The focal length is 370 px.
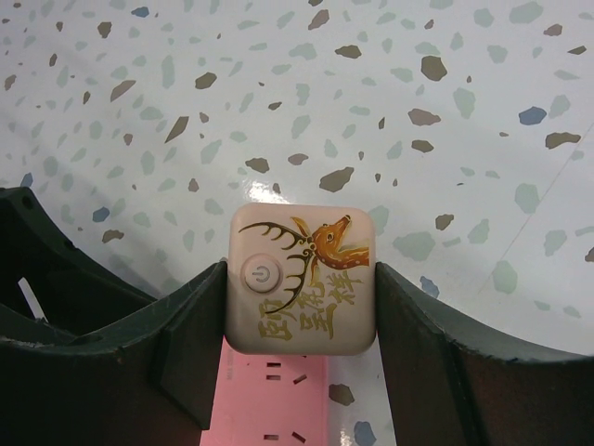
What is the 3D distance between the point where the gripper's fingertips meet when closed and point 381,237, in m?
0.10

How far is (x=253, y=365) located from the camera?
196 millimetres

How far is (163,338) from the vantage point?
0.08m

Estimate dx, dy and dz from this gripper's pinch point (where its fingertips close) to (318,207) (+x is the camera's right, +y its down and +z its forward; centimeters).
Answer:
(0.7, -2.6, -1.1)

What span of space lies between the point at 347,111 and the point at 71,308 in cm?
21.7

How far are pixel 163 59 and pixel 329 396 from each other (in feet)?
0.96

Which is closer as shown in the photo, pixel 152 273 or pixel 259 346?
pixel 259 346

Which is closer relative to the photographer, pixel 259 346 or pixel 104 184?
pixel 259 346

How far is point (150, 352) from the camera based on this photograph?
2.93 inches

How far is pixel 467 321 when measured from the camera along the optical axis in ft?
0.29

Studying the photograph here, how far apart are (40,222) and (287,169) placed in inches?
5.95

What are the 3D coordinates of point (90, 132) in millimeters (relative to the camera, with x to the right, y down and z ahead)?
(-182, -82, 308)

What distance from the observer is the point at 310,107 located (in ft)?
0.87

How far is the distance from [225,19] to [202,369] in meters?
0.29

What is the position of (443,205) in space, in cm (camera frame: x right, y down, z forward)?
(8.6, -1.4, 22.6)

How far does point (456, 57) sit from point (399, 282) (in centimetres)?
20.1

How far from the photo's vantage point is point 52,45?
1.132 ft

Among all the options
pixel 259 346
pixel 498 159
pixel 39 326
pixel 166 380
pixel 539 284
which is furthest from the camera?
pixel 498 159

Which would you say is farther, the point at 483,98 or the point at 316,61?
the point at 316,61

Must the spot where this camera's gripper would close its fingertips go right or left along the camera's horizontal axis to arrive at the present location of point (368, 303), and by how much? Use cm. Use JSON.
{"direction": "right", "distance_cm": 2.5}

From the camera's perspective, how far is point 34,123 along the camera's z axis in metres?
0.33

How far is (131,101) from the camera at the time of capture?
1.002 feet

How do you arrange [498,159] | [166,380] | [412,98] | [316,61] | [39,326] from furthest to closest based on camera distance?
[316,61], [412,98], [498,159], [39,326], [166,380]

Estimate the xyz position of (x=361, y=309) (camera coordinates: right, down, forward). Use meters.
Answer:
(0.021, 0.029, 0.132)

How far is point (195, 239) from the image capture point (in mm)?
261

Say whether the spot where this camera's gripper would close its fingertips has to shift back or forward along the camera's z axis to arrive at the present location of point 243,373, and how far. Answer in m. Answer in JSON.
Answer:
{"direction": "forward", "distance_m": 0.046}
